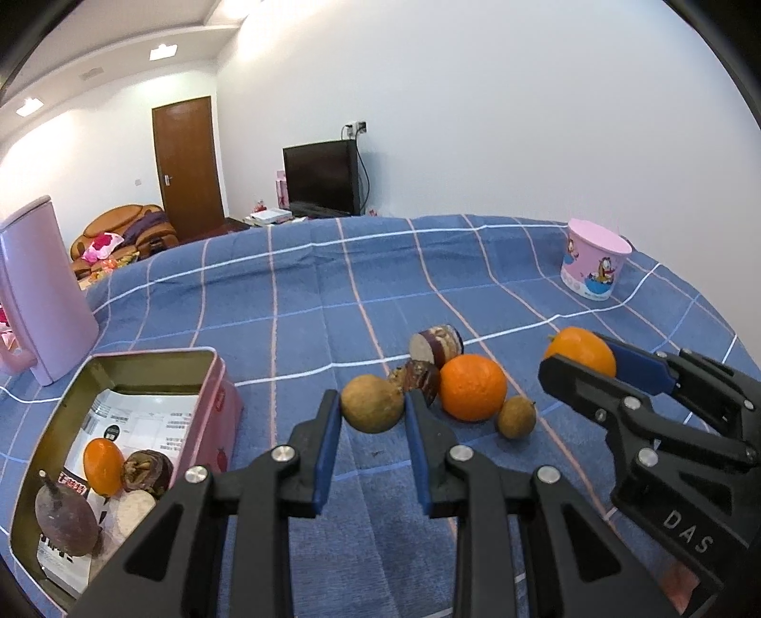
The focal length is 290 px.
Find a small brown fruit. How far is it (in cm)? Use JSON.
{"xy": [371, 402], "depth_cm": 11.0}
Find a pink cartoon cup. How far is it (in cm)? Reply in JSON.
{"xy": [595, 254], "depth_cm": 27.7}
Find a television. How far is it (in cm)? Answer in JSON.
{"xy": [321, 172], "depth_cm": 157.1}
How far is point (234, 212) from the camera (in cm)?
349.0
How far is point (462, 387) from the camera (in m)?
0.166
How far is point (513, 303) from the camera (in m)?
0.299
